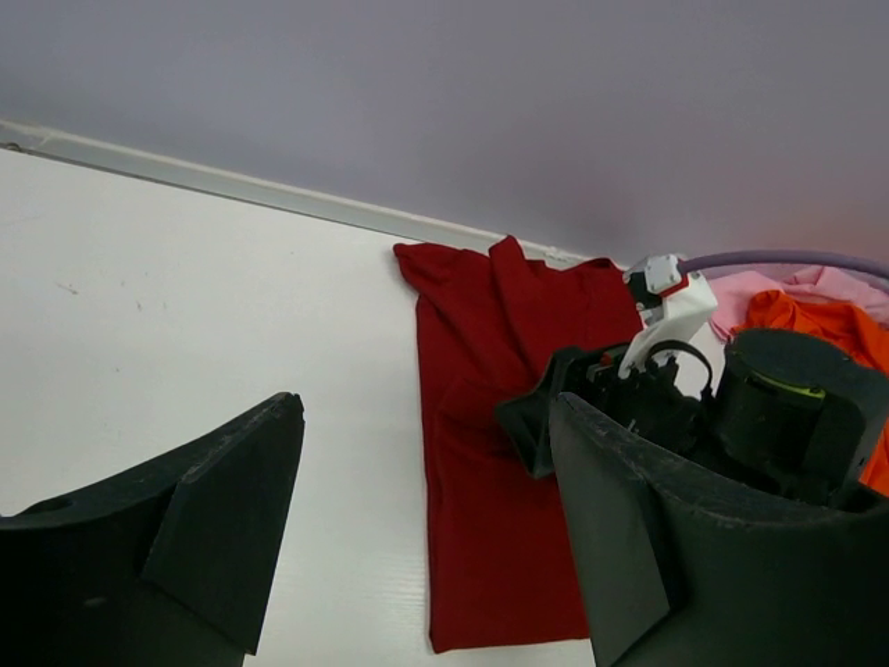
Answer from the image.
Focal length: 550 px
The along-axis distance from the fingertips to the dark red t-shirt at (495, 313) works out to 29.3 cm.
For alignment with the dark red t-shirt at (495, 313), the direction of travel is right.
